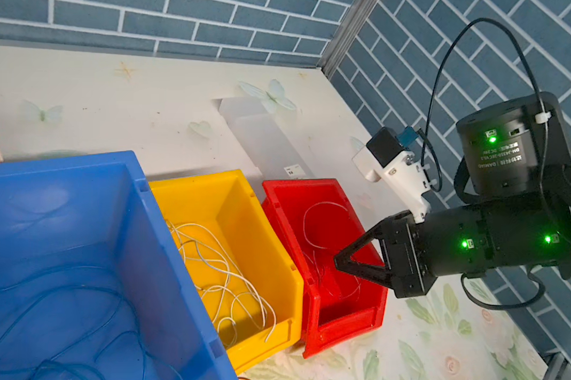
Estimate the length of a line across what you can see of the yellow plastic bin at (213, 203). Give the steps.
True size ≈ 18.1 cm
Edges: (197, 177), (281, 350)
Size in the image = √((281 − 197)² + (350 − 177)²) = 192 px
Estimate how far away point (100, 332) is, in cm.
31.2
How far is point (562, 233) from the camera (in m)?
0.256
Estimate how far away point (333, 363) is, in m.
0.403
